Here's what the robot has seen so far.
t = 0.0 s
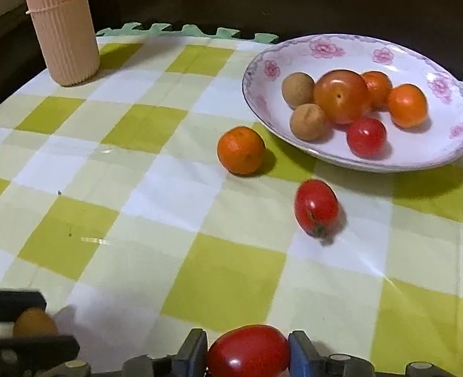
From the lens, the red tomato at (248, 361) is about 12 centimetres away.
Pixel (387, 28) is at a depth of 34 centimetres.
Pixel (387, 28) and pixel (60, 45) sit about 32 centimetres from each other.
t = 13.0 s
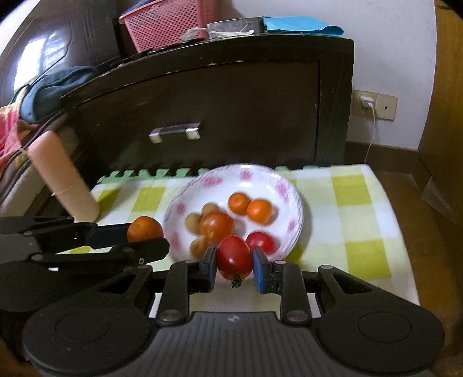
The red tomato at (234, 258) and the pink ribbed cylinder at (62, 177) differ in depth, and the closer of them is the red tomato.
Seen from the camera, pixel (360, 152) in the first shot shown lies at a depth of 24 centimetres.
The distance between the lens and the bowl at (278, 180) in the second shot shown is 29 centimetres.
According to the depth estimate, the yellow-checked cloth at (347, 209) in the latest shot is 27 centimetres from the camera.
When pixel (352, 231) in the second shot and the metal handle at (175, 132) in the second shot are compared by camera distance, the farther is the metal handle at (175, 132) in the second shot.
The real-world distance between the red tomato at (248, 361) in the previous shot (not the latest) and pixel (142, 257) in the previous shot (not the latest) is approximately 11 centimetres.
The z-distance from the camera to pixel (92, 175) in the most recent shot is 45 centimetres.
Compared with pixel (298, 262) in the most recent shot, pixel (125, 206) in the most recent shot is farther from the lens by 12 centimetres.
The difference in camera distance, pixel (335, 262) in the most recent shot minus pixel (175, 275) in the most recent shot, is 14 centimetres.
